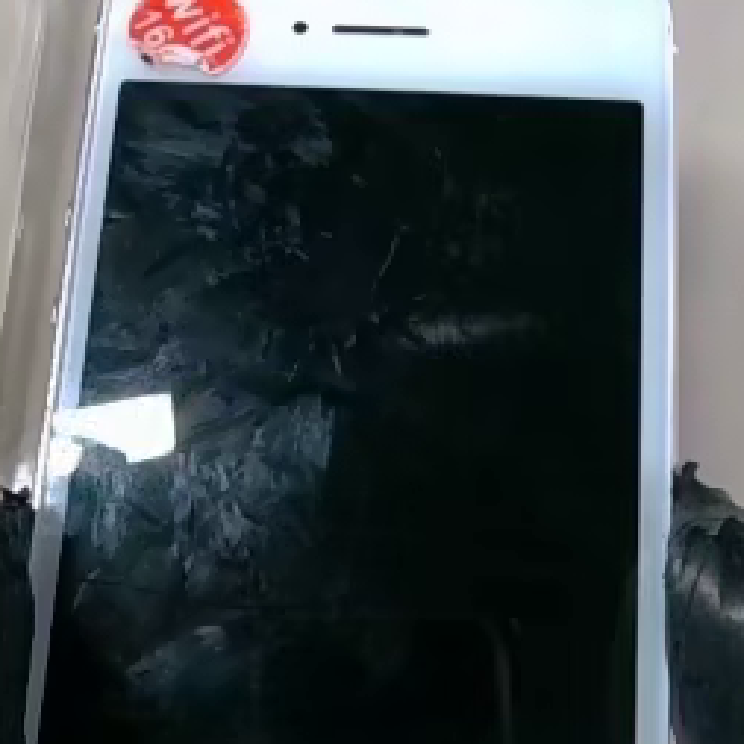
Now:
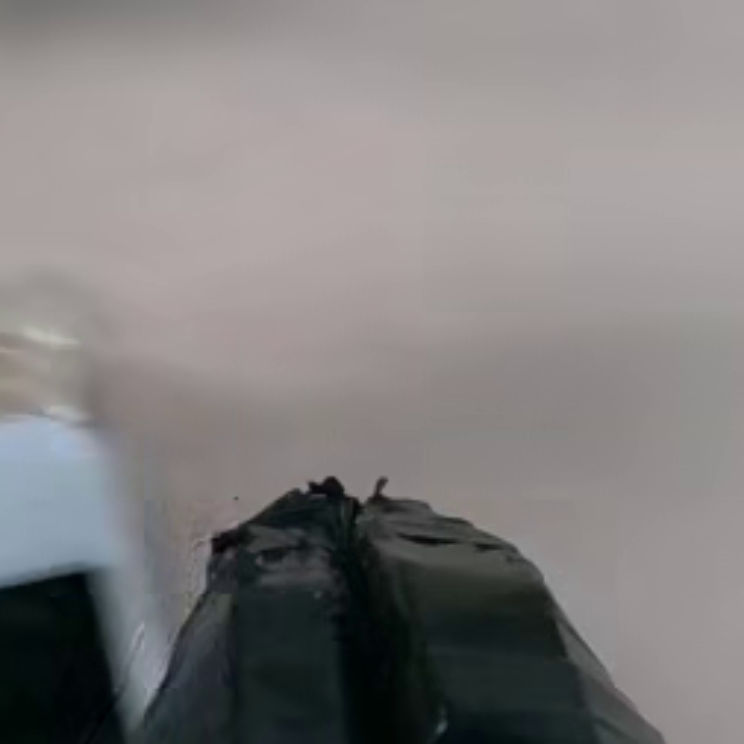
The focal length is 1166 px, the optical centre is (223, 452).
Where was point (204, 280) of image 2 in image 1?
hidden
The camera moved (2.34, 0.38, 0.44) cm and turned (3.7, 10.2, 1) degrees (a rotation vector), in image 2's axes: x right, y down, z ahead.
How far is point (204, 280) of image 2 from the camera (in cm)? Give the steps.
Match in image 1: hidden, so can't triangulate
Estimated depth ≈ 13.1 cm
